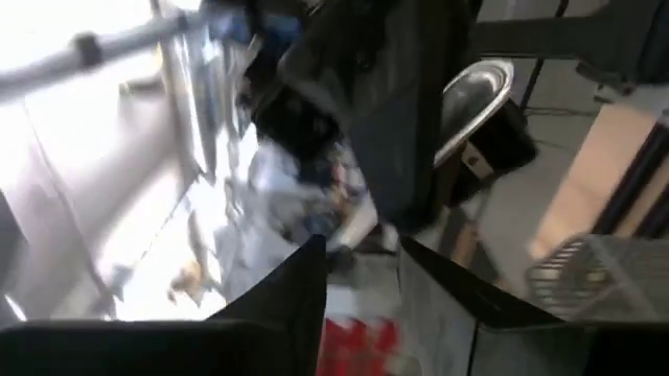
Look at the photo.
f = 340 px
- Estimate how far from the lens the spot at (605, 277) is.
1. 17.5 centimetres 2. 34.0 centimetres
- 2
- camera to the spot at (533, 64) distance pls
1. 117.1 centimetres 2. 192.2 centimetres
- 2
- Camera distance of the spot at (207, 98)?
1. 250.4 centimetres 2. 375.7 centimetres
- 2
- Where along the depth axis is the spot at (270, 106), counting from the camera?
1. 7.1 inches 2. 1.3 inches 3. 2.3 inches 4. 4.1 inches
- 1
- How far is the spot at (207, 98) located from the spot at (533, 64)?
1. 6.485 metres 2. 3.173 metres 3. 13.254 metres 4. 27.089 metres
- 2
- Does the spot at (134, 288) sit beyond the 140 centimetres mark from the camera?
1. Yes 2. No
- 1
